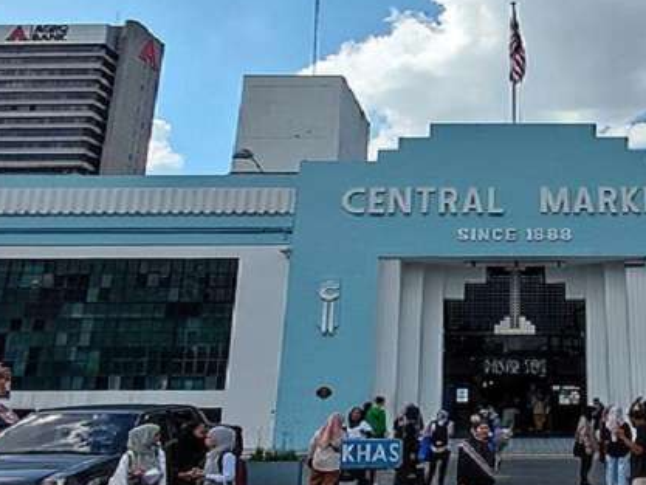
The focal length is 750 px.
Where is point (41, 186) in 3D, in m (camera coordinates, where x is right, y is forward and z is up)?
(-8.79, 24.37, 1.77)

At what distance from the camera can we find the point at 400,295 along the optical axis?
22.2 metres

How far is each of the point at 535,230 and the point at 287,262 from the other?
7364 mm

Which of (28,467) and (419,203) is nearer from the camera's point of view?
(28,467)

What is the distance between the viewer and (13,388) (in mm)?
23176

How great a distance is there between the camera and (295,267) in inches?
865

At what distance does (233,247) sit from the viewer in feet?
75.4

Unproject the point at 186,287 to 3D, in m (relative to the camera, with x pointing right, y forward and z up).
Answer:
(-4.06, 23.01, -1.34)

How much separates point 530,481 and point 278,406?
26.0 ft

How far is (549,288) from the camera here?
22.5 m

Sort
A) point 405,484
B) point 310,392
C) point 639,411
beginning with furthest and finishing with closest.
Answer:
point 310,392 → point 405,484 → point 639,411

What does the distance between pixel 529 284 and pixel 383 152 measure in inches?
239

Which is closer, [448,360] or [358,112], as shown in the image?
[448,360]

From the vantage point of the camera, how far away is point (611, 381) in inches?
825

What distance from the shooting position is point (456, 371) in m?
22.7

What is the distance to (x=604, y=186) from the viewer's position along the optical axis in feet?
69.1

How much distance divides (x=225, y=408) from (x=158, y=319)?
11.2 ft

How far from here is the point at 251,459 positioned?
45.7 ft

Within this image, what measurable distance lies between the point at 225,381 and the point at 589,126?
43.0ft

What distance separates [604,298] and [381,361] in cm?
695

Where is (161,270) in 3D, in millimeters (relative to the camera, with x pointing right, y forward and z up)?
(-4847, 23297, -832)

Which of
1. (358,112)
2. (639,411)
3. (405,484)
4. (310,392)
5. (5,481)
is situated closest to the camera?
(5,481)

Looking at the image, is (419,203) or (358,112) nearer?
(419,203)
